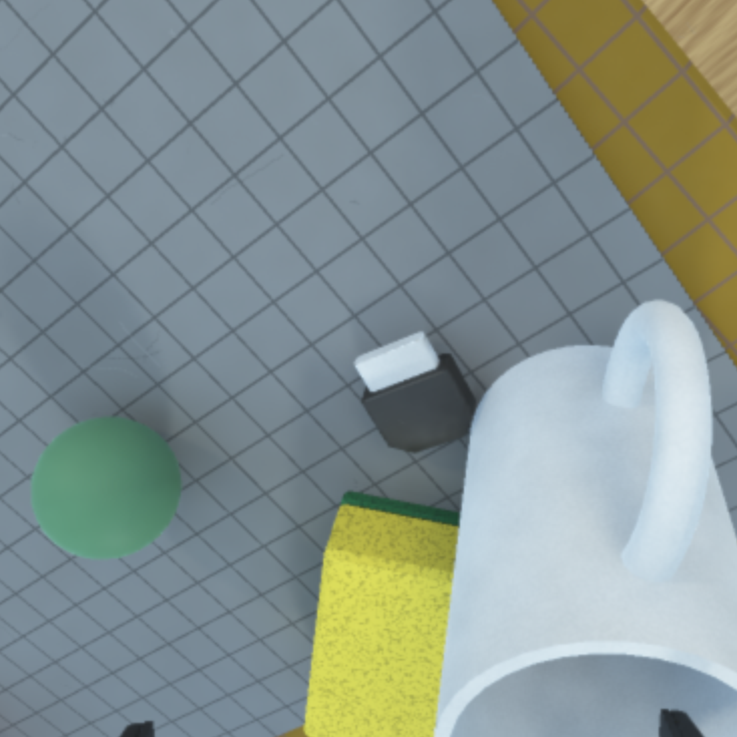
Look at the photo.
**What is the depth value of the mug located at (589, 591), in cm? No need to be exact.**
15 cm

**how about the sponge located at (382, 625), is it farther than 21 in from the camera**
no

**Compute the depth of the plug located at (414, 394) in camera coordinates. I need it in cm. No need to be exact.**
23 cm

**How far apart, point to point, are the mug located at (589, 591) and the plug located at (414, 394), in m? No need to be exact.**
0.09 m

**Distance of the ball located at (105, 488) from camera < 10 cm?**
no

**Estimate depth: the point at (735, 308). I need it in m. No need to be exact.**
0.22 m

